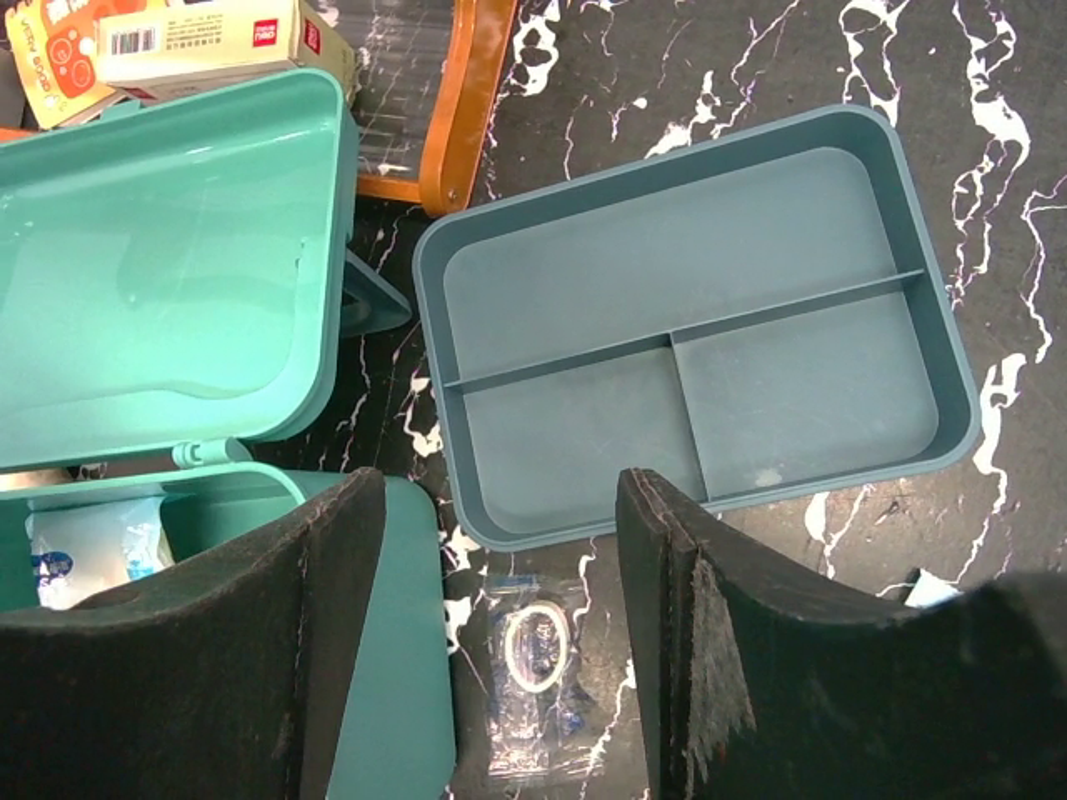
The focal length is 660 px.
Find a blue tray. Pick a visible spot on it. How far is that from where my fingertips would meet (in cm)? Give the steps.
Where the fingertips would meet: pixel (498, 480), depth ~ 14.9 cm
Blue tray: pixel (717, 315), depth ~ 30.0 cm
Ahead = object depth - fingertip depth = 30.0 - 14.9 = 15.1 cm
Right of the fingertips ~ 9.2 cm
Down from the fingertips ~ -5.8 cm
Total distance = sqrt(ahead**2 + right**2 + down**2) = sqrt(15.1**2 + 9.2**2 + (-5.8)**2) = 18.6 cm
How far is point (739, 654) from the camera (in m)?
0.066
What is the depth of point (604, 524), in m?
0.276
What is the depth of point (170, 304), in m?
0.267
